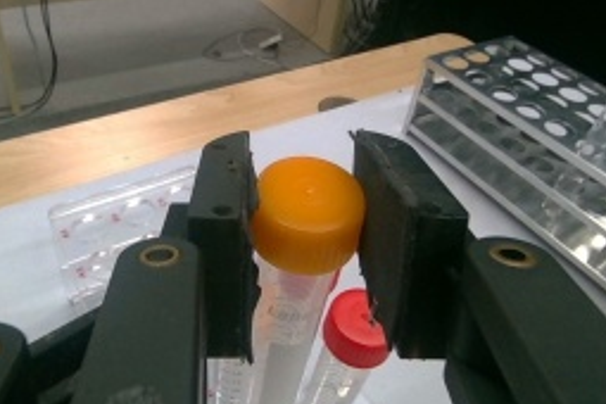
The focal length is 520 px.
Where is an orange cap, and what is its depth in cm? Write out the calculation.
Location: (310, 212)
Endpoints: (259, 208), (360, 224)
Size in the image = sqrt((360 - 259)^2 + (224 - 208)^2) = 102 px
Actual size ≈ 1.9 cm
Distance = focal length * actual size / size in the image = 520 * 1.9 / 102 = 9.7 cm
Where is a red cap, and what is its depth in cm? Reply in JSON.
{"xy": [352, 331], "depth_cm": 14.5}
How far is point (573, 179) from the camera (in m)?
0.323
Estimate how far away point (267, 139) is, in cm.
42.2
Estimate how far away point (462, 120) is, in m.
0.387
